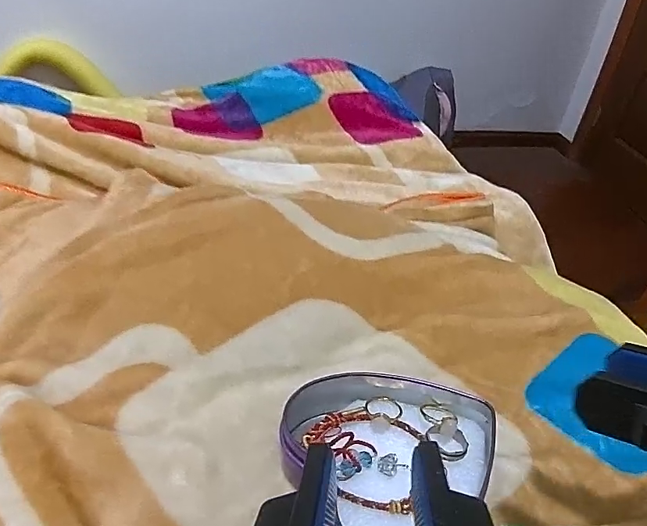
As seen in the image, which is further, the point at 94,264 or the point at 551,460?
the point at 94,264

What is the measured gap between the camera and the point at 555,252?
141.4 cm

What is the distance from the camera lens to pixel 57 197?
43.3cm

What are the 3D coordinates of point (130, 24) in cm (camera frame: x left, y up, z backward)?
(52.2, 64.8, -109.9)

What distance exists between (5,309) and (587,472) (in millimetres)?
369

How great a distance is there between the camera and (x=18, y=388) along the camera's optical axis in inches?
8.67

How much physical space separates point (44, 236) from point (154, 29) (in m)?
1.022

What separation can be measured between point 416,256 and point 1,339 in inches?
11.36

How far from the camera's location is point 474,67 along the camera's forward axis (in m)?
1.629

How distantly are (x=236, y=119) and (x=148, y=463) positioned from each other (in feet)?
1.768

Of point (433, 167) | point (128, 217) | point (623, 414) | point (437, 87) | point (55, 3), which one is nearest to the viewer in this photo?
point (623, 414)

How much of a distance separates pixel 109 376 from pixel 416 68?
1.555m

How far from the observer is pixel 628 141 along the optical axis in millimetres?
1670

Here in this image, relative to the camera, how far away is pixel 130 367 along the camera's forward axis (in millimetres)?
243

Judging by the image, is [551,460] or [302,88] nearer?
[551,460]

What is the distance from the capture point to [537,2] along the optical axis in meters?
1.500

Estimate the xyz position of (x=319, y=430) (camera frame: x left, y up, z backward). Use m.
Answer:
(0.002, -0.076, -0.212)

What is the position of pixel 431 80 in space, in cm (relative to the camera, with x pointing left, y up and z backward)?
(-30.5, 55.0, -133.6)

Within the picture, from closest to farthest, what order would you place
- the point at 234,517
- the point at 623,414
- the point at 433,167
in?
1. the point at 623,414
2. the point at 234,517
3. the point at 433,167

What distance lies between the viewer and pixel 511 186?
169.8 centimetres

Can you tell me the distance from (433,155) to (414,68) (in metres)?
1.062

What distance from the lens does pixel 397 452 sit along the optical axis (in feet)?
0.677

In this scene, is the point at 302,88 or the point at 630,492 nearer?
the point at 630,492
